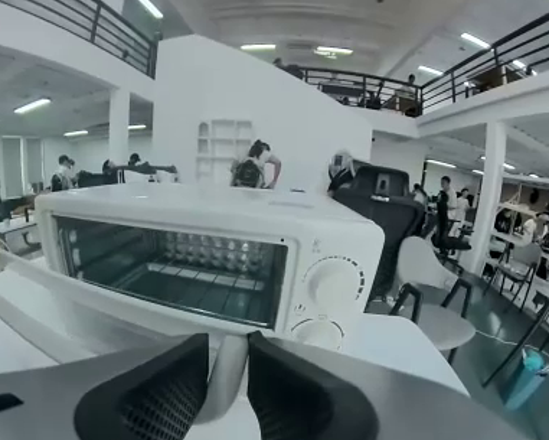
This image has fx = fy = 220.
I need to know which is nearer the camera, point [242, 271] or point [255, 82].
point [242, 271]
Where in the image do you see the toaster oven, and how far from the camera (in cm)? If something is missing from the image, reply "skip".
[199, 214], 18 centimeters
